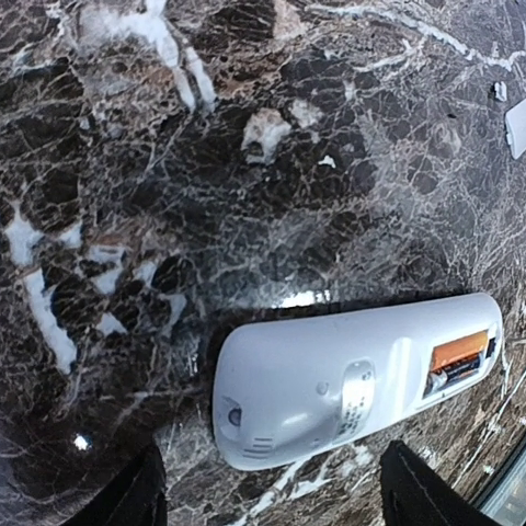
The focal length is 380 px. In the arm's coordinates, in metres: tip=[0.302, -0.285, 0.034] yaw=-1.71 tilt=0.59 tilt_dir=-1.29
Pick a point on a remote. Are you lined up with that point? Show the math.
Remote: pixel (330, 384)
Going straight down, the gripper lands at: (274, 463)
Error right in the picture ≈ 0.016 m
Error up in the picture ≈ 0.020 m
Picture right, in the arm's axes = (cos(yaw), sin(yaw)) = (cos(-1.71), sin(-1.71)) = (-0.139, -0.990)
Picture up, in the arm's axes = (-sin(yaw), cos(yaw)) = (0.990, -0.139)
Move = error right * picture right + error up * picture up = 0.016 * (-0.139, -0.990) + 0.020 * (0.990, -0.139) = (0.018, -0.019) m
Target = tip + move = (0.302, -0.285) + (0.018, -0.019) = (0.320, -0.304) m
Length of the move = sqrt(0.018^2 + (-0.019)^2) = 0.026 m
Lined up (within 0.02 m)? 0.026 >= 0.02, so no
